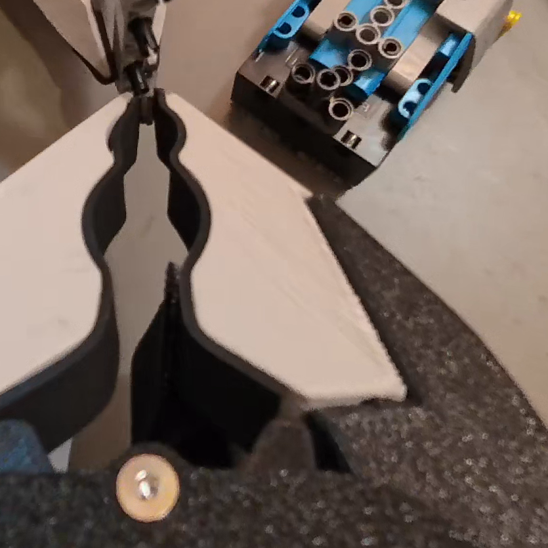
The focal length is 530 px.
pixel [324, 323] observed depth:
3.1 inches
closest to lens, pixel [342, 29] or pixel [319, 354]:
Pixel [319, 354]
pixel [103, 187] depth estimate:
3.7 inches
distance pixel [324, 323] to pixel [334, 193]:
5.3 inches
